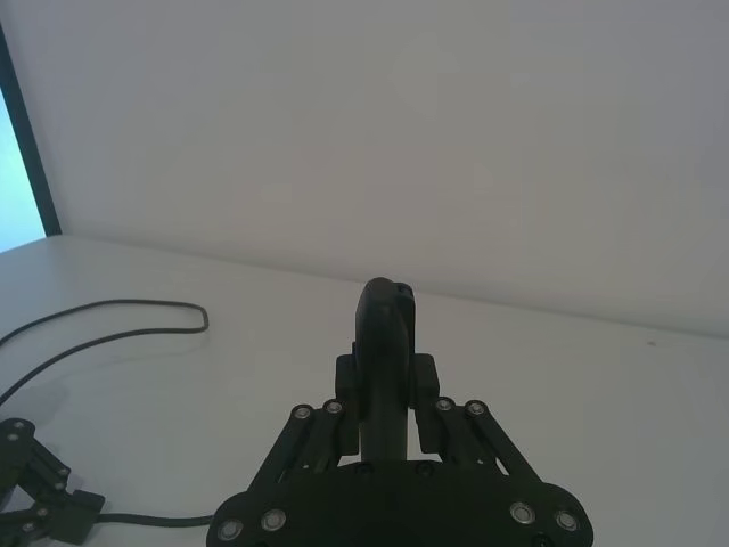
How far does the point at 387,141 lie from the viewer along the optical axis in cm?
51.6

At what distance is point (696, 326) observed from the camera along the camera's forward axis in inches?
20.22

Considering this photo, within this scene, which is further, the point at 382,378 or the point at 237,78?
the point at 237,78

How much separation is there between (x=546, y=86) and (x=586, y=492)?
368 mm

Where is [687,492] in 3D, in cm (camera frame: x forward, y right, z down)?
(31.8, 23.0, 15.8)

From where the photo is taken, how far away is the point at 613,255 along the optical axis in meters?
0.504

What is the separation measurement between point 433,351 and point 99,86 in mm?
547

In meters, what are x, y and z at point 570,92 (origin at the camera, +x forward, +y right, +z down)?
(0.442, 0.203, -0.180)

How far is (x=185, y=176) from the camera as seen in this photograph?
2.012ft

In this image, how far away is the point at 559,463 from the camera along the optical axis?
1.096 ft

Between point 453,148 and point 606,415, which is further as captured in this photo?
point 453,148

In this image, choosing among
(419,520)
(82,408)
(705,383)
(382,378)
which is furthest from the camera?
(705,383)

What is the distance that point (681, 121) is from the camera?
42.8 cm

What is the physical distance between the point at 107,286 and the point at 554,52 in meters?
0.559

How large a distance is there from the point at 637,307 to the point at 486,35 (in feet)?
1.146

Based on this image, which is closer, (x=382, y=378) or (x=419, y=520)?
(x=419, y=520)

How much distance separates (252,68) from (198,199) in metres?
0.200

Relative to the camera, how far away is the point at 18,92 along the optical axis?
0.622 m

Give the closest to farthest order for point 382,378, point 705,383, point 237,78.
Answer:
point 382,378 < point 705,383 < point 237,78

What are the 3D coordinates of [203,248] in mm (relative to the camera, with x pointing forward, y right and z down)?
(660, -241, -36)

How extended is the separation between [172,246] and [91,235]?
0.151 metres

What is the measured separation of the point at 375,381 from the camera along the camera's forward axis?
15.4cm

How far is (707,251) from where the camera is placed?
1.559 ft
